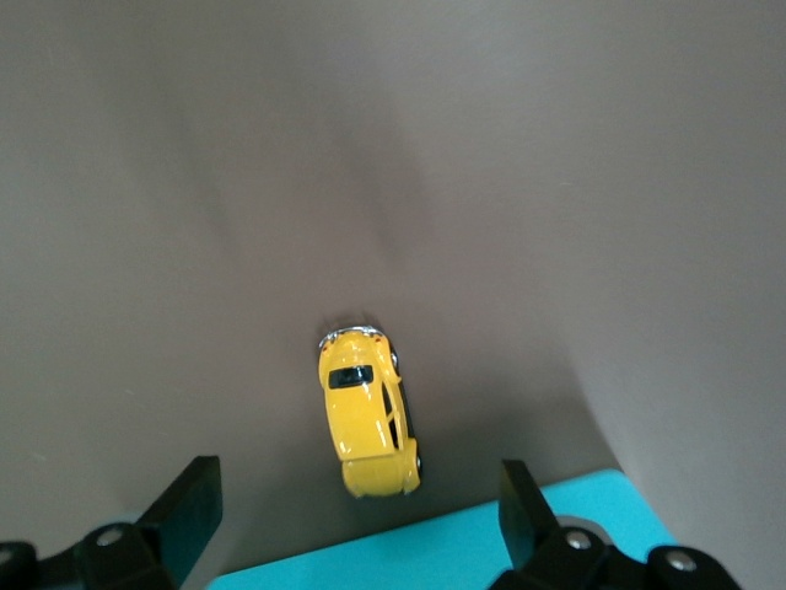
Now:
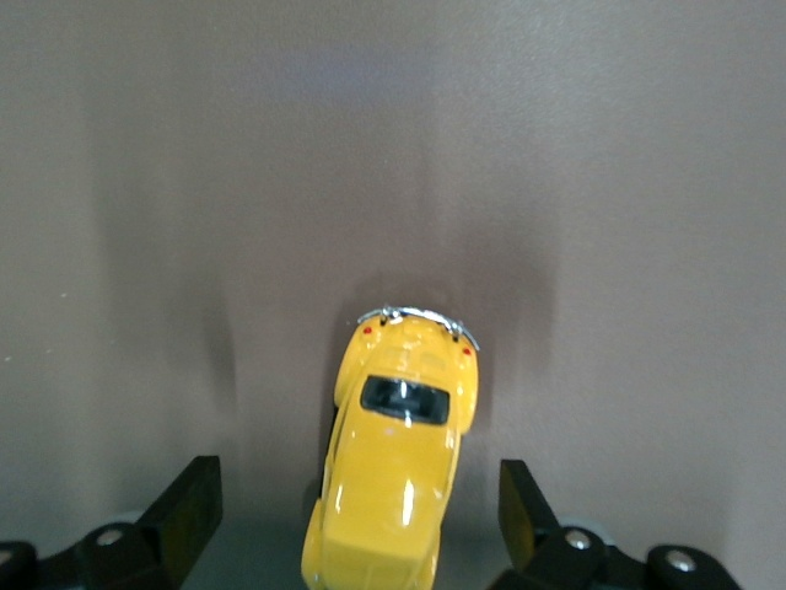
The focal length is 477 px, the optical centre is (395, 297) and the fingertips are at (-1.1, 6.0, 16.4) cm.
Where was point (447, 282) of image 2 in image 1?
[360, 307]
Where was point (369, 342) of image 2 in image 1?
[327, 354]
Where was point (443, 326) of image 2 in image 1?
[362, 332]
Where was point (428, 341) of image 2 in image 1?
[356, 342]
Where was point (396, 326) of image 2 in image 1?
[338, 341]
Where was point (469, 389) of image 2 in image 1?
[386, 358]
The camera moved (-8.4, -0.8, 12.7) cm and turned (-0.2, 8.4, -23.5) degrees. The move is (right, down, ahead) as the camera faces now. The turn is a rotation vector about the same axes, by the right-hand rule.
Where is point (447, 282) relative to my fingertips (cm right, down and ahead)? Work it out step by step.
Same point in image 1: (360, 307)
Lens distortion: small
Corrected for the turn = (360, 307) rotated by (0.2, -8.4, 23.5) degrees = (290, 276)
Shift in x = 290 - 447 = -157 px
Pixels from centre = 290 - 395 = -105 px
Depth = (focal length * move right - pixels from centre * move ahead) / shift = (477 * (-8.4) - (-105) * 12.7) / (-157) = (-4006.8 - (-1333.5)) / (-157) = -2673.3 / (-157) = 17.0 cm
Right of the camera = (x - centre x) * depth / focal length = (447 - 395) * 17.0 / 477 = 1.9 cm
Down from the camera = (y - centre y) * depth / focal length = (282 - 297) * 17.0 / 477 = -0.5 cm
From the fingertips = (right, down, depth) - fingertips = (1.9, -0.5, 17.0) - (-1.1, 6.0, 16.4) = (3.0, -6.5, 0.6) cm
Between the fingers? no
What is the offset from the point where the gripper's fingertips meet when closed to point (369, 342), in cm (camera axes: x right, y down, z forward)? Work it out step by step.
Same point in image 1: (327, 354)
Lens distortion: small
Corrected for the turn = (327, 354) rotated by (0.2, -8.4, 23.5) degrees = (238, 307)
Shift in x = 238 - 369 = -131 px
Pixels from centre = 238 - 395 = -157 px
Depth = (focal length * move right - pixels from centre * move ahead) / shift = (477 * (-8.4) - (-157) * 12.7) / (-131) = (-4006.8 - (-1993.9)) / (-131) = -2012.9 / (-131) = 15.4 cm
Right of the camera = (x - centre x) * depth / focal length = (369 - 395) * 15.4 / 477 = -0.8 cm
Down from the camera = (y - centre y) * depth / focal length = (342 - 297) * 15.4 / 477 = 1.5 cm
From the fingertips = (right, down, depth) - fingertips = (-0.8, 1.5, 15.4) - (-1.1, 6.0, 16.4) = (0.3, -4.5, -1.0) cm
Between the fingers? no
